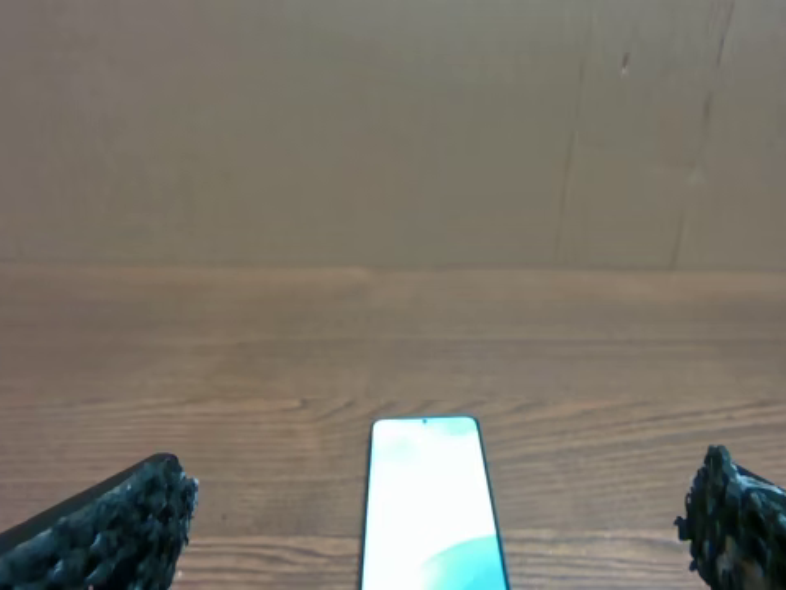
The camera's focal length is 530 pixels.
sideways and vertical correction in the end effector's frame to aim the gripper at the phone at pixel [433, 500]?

left 0.3 inches, down 6.8 inches

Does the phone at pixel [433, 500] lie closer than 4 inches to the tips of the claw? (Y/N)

N

